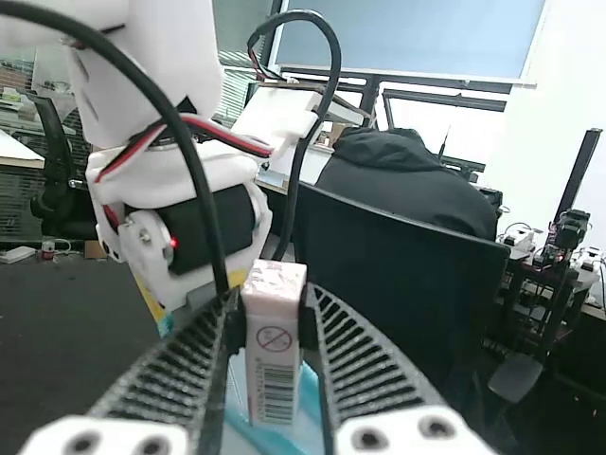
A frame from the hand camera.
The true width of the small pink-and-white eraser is 0.6 inches.
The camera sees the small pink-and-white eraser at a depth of 5.1 inches.
